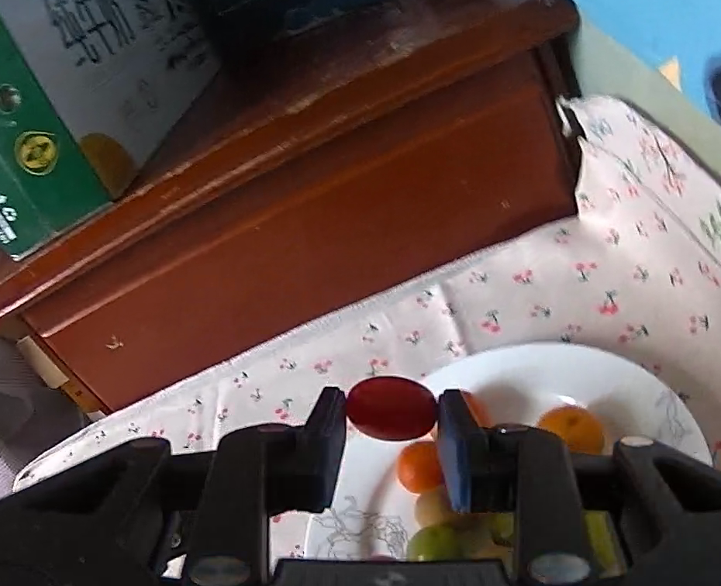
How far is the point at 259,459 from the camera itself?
0.087 meters

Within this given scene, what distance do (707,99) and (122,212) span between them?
1.100ft

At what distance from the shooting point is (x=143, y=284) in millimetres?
400

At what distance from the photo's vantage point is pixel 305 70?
1.261 ft

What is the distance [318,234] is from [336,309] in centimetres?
6.7

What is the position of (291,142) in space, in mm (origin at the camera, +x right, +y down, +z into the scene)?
(-42, -90, 335)

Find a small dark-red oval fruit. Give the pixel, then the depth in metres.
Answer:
(388,407), 0.139 metres

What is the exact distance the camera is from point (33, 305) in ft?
1.319

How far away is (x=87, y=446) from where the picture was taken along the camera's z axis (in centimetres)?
46.5

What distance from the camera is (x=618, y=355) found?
0.300 metres

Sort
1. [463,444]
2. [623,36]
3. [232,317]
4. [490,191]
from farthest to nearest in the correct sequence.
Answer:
[232,317]
[490,191]
[623,36]
[463,444]

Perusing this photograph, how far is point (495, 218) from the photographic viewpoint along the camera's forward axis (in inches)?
15.74

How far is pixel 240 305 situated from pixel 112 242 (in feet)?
0.353

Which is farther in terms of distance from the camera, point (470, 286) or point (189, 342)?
point (189, 342)

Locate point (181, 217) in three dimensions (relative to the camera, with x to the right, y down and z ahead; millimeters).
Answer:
(-116, -48, 357)

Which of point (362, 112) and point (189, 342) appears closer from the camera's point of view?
point (362, 112)

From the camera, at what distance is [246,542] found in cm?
6.5

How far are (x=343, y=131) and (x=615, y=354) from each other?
20.1cm
